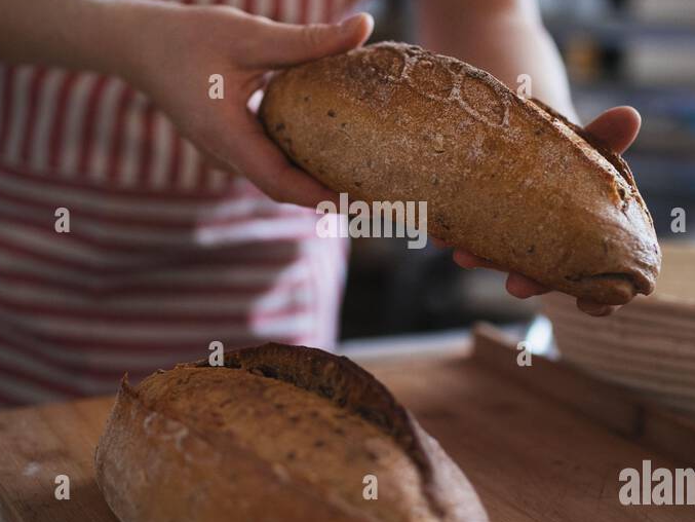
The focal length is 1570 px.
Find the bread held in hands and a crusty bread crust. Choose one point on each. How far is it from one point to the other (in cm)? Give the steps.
Bread held in hands: pixel (468, 163), depth ≈ 91.2 cm
Crusty bread crust: pixel (295, 492), depth ≈ 78.0 cm
Gap in the image plane ≈ 19.6 cm
Depth gap = 91.2 - 78.0 = 13.2 cm
Total distance = sqrt(gap in the image plane^2 + depth gap^2) = sqrt(19.6^2 + 13.2^2) = 23.6 cm
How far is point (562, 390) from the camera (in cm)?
108.2
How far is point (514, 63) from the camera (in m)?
1.209
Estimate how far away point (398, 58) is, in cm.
94.8
